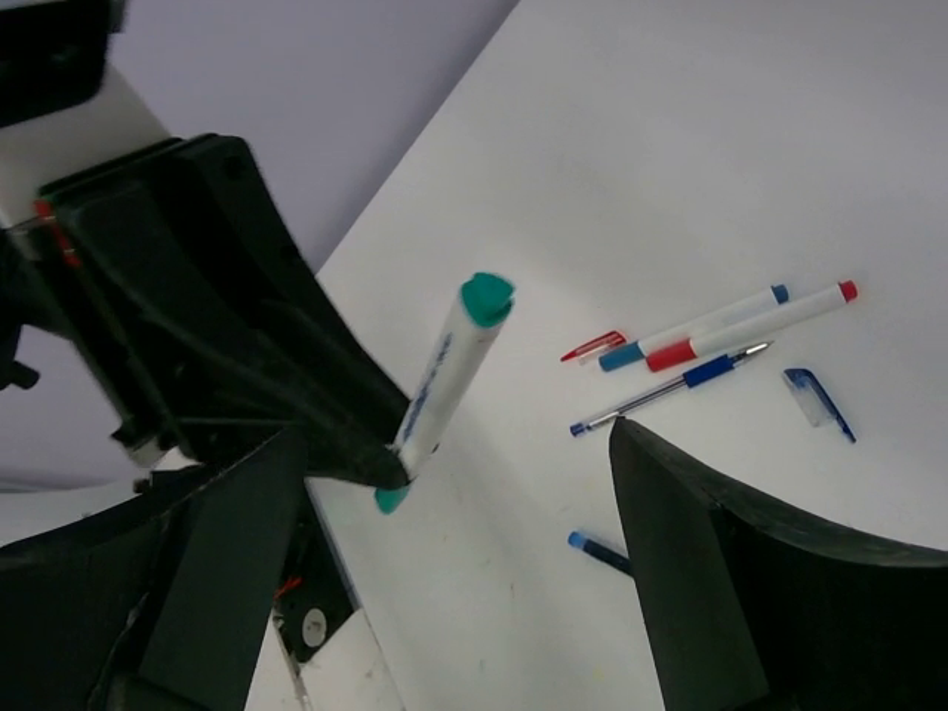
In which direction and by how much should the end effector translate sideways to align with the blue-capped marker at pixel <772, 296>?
17.9cm right
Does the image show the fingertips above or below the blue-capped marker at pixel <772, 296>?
below
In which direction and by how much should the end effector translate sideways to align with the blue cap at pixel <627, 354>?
10.6cm right
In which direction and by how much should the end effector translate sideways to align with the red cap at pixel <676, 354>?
13.1cm right
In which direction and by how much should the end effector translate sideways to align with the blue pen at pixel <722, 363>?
15.2cm right
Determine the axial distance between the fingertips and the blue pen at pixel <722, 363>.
about 14.0cm
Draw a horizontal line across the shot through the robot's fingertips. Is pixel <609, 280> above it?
yes
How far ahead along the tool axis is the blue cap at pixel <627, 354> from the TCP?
about 17.2cm
